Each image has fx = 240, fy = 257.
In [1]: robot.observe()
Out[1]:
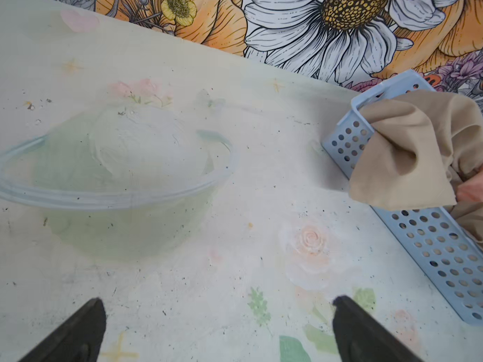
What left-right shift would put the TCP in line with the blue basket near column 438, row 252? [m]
Close to 0.295 m to the right.
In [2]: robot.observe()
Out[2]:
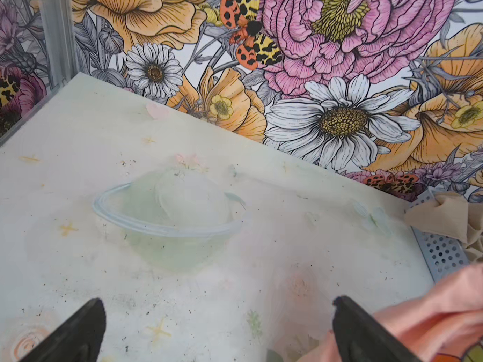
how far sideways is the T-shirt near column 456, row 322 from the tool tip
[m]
0.200 m to the right to line up with the T-shirt near column 456, row 322.
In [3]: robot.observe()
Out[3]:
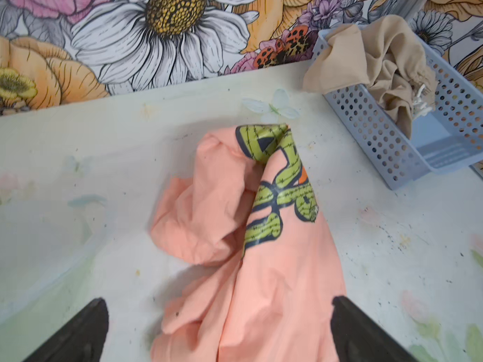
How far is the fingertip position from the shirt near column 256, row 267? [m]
approx 0.187 m
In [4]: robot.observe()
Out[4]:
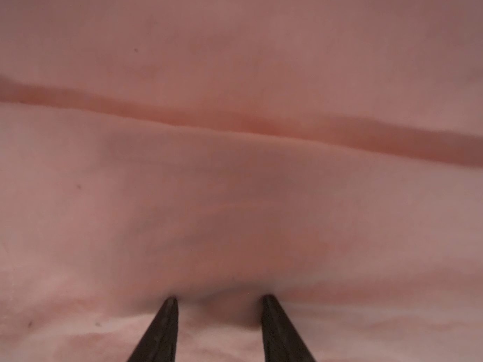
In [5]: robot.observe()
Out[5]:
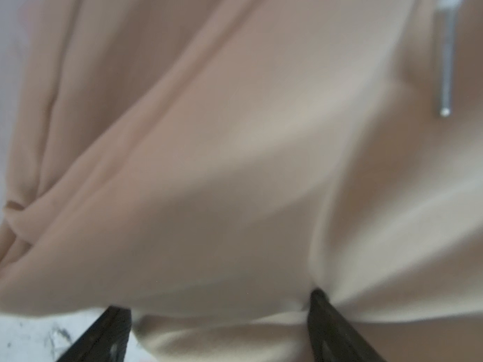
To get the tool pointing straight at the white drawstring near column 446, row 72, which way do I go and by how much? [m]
Shift 0.060 m to the right and 0.083 m up.
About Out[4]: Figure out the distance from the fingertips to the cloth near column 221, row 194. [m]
The cloth near column 221, row 194 is 0.047 m away.
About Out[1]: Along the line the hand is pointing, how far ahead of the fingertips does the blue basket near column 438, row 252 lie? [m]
0.176 m or so.
